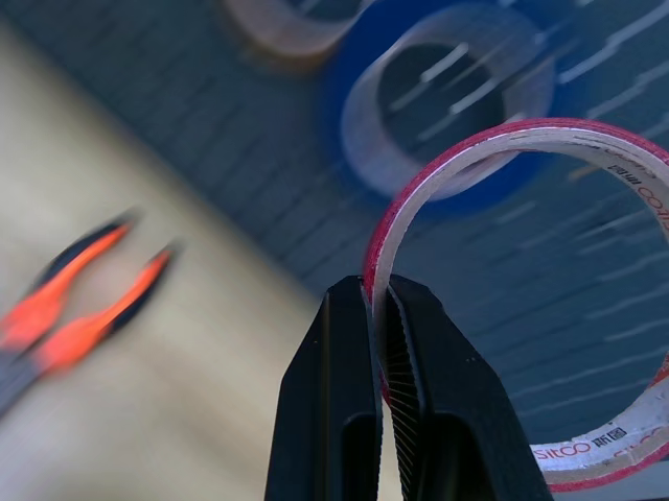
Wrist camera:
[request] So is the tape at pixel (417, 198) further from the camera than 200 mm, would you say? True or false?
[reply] False.
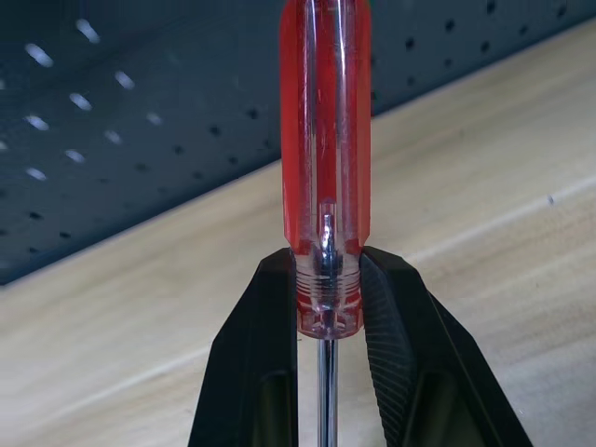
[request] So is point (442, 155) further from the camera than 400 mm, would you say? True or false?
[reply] False.
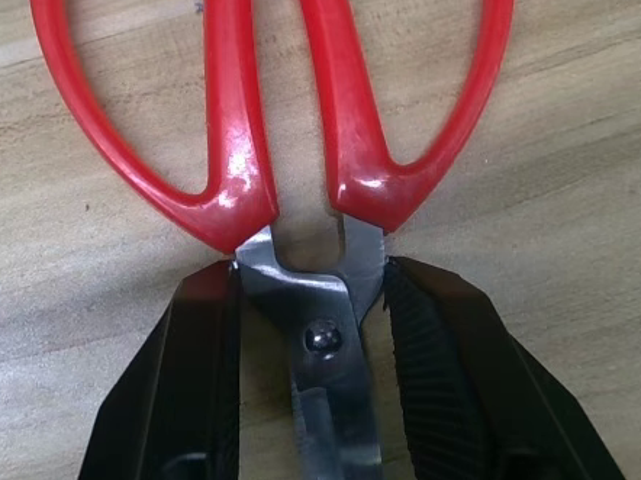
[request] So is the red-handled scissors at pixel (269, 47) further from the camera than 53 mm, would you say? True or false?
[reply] True.
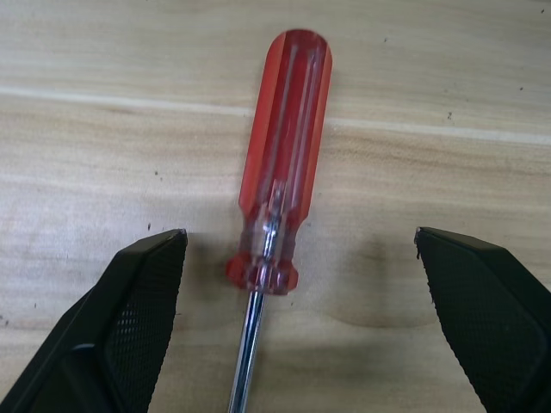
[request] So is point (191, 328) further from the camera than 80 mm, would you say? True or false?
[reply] True.
